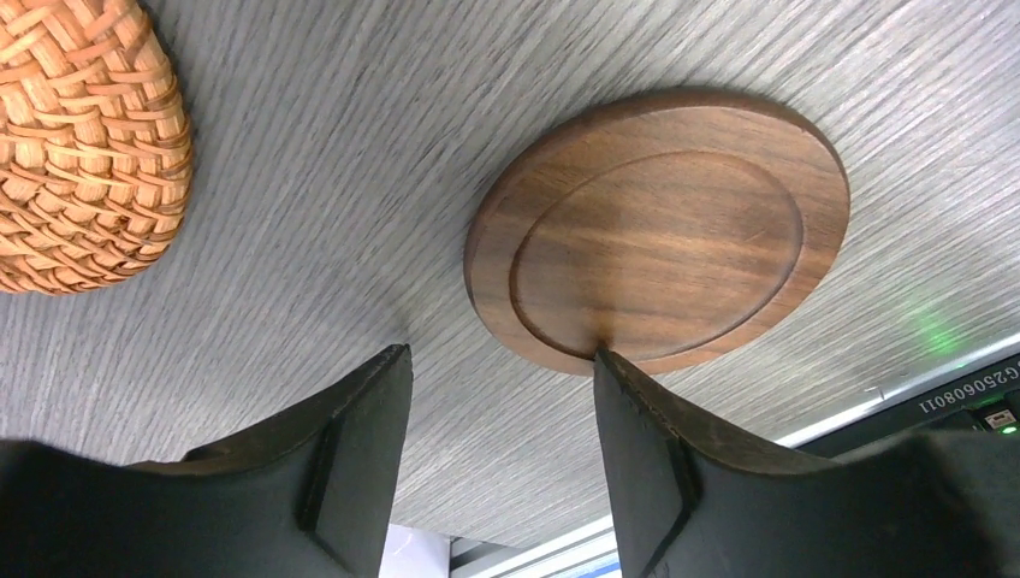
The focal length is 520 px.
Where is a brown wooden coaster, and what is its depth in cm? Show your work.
Pixel: (654, 241)
Edge pixels: (466, 289), (846, 175)
Span in pixels = sqrt((846 - 466)^2 + (289 - 175)^2) = 397 px
Real span: about 8.6 cm
Distance = focal length * real span / span in pixels = 520 * 8.6 / 397 = 11.3 cm
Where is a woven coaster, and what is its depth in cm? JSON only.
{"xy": [83, 131], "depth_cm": 9.2}
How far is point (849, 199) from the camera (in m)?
0.112
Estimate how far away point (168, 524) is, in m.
0.048
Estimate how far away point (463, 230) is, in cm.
12.2
